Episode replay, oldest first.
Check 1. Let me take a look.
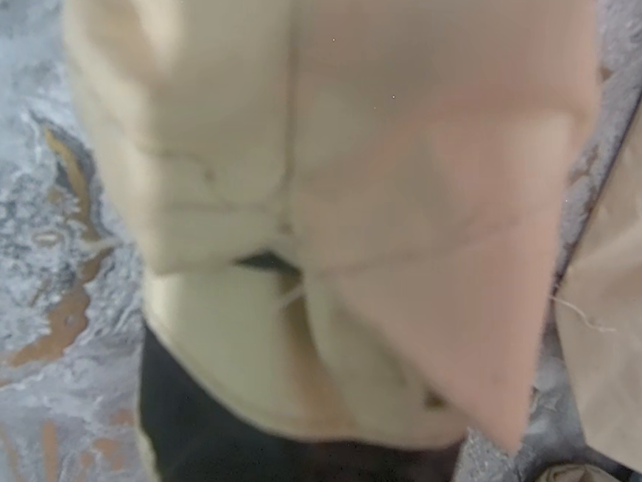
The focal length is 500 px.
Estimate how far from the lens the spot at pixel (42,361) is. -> About 9.8 cm.
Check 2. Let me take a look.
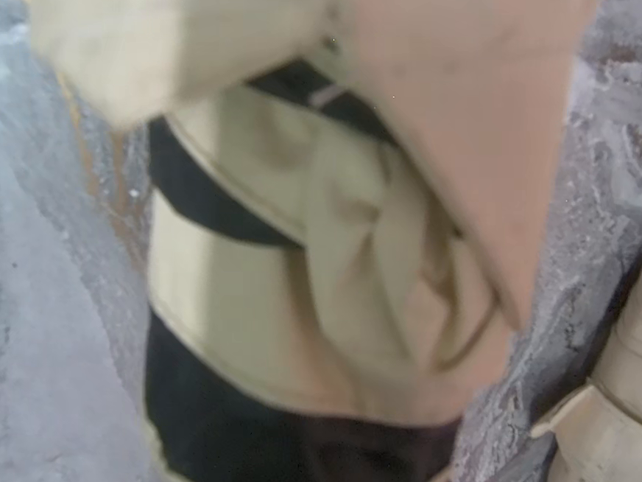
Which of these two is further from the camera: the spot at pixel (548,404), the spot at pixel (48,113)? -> The spot at pixel (548,404).
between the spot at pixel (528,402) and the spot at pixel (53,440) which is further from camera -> The spot at pixel (528,402).
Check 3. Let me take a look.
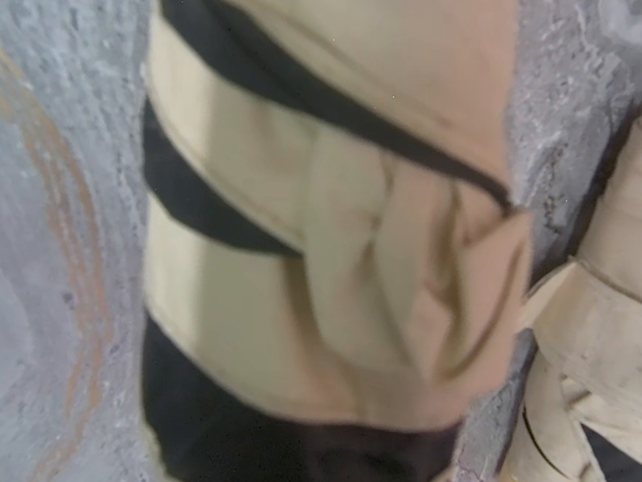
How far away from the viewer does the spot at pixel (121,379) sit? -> About 12.1 cm.
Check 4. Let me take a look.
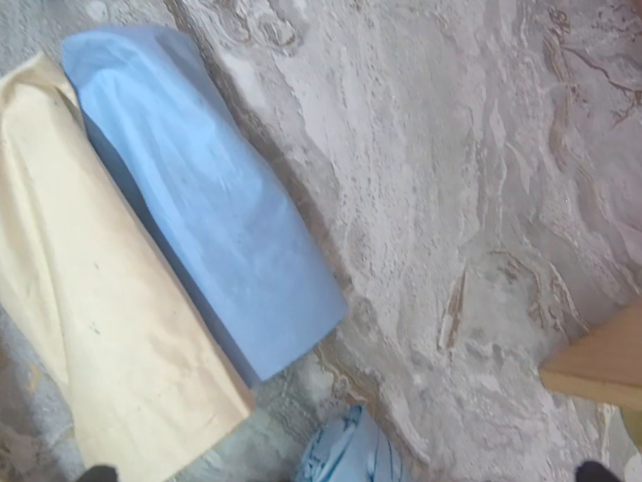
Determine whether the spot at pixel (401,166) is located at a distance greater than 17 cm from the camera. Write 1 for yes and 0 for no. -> 1
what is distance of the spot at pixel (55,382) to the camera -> About 22.9 cm.
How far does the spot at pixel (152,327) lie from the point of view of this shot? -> About 20.7 cm.
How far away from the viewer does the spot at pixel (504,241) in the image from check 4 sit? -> About 34.0 cm.
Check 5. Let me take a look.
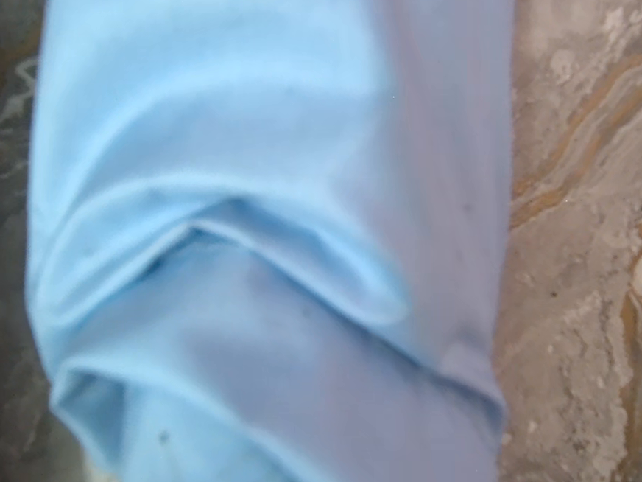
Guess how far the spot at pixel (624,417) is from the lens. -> About 11.8 cm.
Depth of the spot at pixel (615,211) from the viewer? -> About 11.1 cm.
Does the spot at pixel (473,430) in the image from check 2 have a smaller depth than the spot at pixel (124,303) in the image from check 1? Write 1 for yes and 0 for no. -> 0
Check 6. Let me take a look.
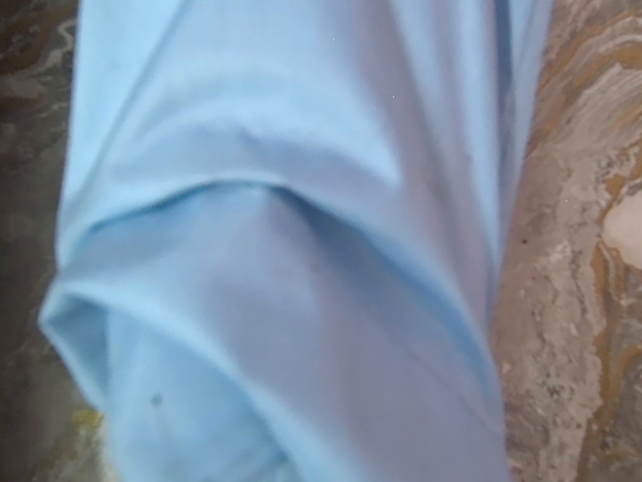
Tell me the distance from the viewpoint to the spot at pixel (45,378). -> About 11.4 cm.
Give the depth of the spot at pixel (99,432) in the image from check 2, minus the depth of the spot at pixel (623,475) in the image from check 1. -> -7.8 cm.
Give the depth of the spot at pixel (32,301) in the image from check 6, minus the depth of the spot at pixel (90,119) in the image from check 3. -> 2.3 cm.
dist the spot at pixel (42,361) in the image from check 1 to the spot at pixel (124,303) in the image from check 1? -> About 1.8 cm.
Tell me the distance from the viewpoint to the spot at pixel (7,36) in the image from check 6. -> About 11.0 cm.
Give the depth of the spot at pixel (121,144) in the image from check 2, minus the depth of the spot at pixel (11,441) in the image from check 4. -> -13.7 cm.
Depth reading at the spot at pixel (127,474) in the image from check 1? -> About 11.7 cm.
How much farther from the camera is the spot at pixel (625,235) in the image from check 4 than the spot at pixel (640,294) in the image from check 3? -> 26.1 cm.
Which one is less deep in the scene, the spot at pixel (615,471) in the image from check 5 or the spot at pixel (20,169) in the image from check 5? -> The spot at pixel (20,169) in the image from check 5.
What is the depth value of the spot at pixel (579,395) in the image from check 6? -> About 12.3 cm.
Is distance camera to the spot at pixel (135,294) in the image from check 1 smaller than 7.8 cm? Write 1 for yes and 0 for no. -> 0
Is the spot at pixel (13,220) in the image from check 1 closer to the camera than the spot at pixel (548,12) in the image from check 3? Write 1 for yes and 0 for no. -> 1
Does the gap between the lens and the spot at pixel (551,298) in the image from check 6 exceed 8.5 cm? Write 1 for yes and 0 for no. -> 1
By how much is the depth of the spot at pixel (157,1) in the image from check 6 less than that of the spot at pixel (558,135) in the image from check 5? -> 3.9 cm.
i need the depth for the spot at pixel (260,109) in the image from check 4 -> About 28.6 cm.
